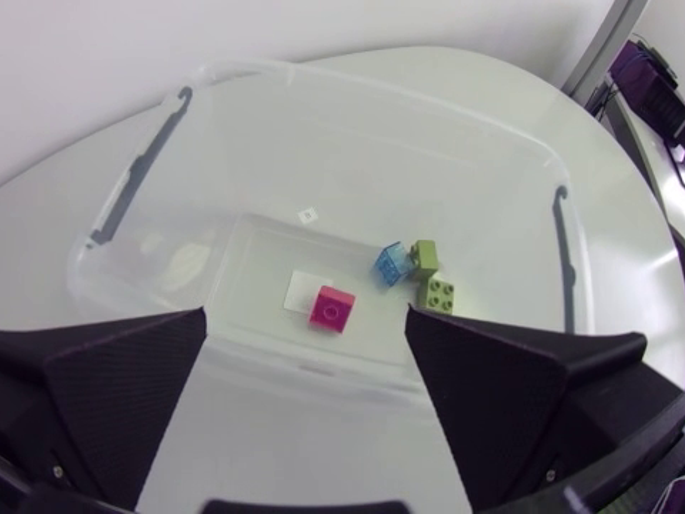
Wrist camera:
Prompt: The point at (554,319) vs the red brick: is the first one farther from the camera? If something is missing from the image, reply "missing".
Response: no

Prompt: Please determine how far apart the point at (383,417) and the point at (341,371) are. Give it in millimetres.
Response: 60

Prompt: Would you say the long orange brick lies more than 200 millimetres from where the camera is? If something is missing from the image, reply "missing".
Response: missing

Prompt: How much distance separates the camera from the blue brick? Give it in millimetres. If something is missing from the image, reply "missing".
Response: 303

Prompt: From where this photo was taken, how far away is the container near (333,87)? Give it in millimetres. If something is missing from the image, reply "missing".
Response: 193

